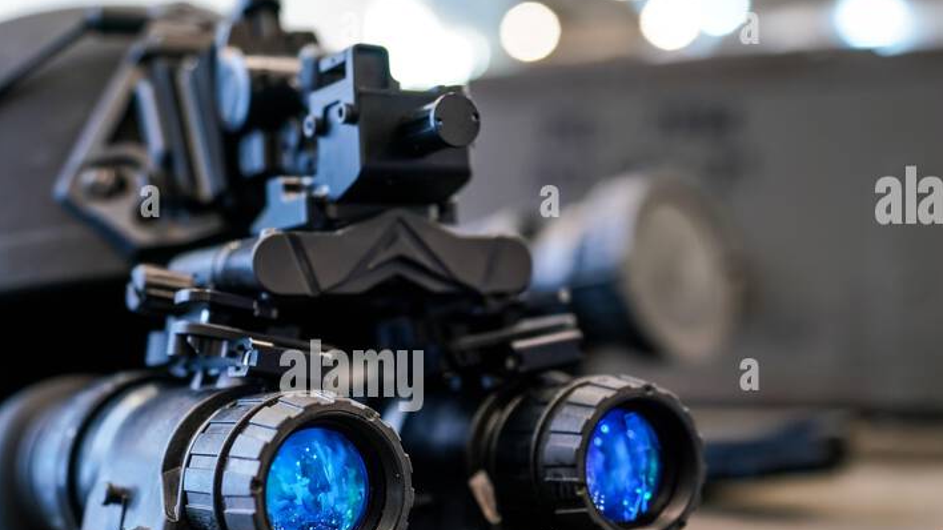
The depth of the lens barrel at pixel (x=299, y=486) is 384 millimeters.
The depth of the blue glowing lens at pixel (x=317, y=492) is 387 millimeters.
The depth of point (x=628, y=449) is 435 millimeters.
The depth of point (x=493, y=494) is 430 millimeters.
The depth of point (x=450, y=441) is 441 millimeters.
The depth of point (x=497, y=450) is 428 millimeters.
